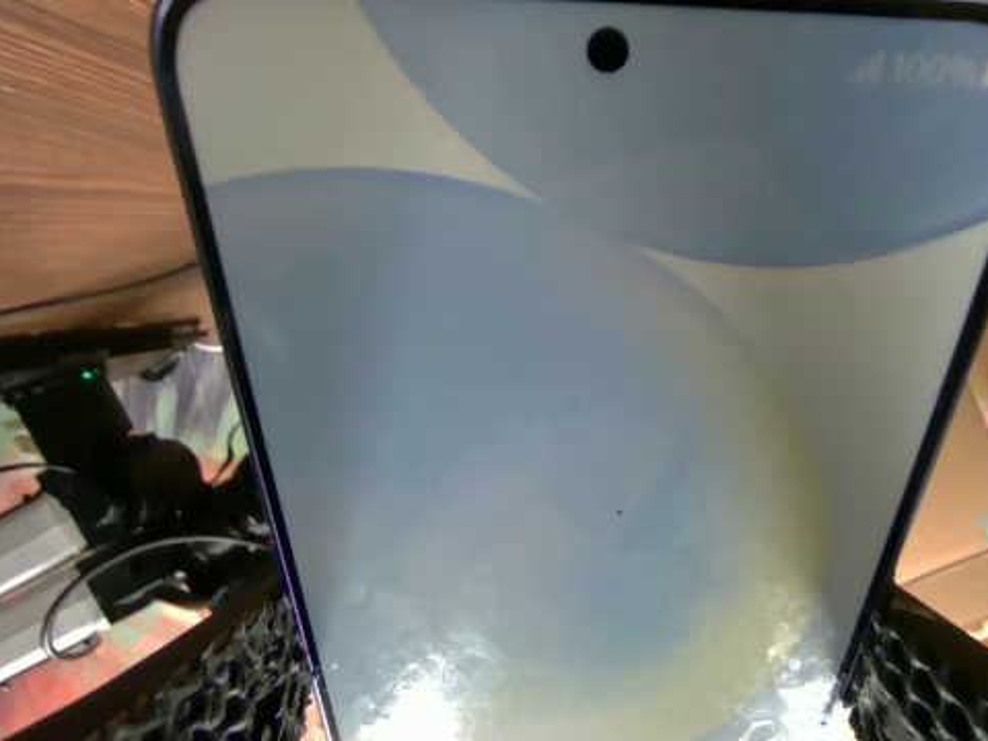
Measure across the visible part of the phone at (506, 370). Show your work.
Real size ≈ 7.9 cm
Opposite edges: (233, 370), (966, 370)
Apparent size = 966 − 233 = 733 px
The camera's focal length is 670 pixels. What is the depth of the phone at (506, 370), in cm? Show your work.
Distance from the camera = focal length × real size / apparent size = 670 × 7.9 / 733 = 7.2 cm
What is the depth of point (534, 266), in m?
0.07
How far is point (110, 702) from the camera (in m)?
0.06
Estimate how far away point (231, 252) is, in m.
0.07
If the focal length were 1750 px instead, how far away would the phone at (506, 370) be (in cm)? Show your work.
Distance from the camera = focal length × real size / apparent size = 1750 × 7.9 / 733 = 18.9 cm
